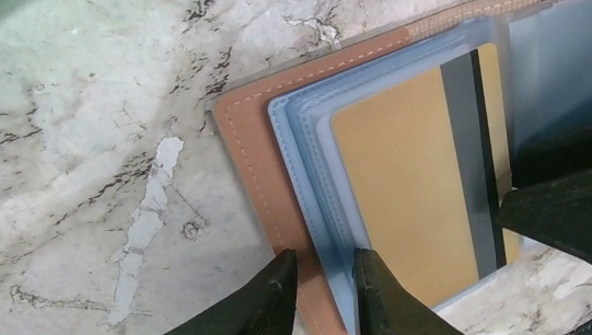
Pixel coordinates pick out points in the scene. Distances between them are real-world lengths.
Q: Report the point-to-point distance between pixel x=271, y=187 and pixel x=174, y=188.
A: 27 mm.
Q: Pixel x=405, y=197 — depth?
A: 144 mm.
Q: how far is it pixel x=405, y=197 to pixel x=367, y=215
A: 13 mm.
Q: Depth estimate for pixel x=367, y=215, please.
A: 142 mm.
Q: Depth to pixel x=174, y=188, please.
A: 138 mm.
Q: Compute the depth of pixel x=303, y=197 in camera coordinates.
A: 139 mm.
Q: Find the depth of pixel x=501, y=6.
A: 140 mm.
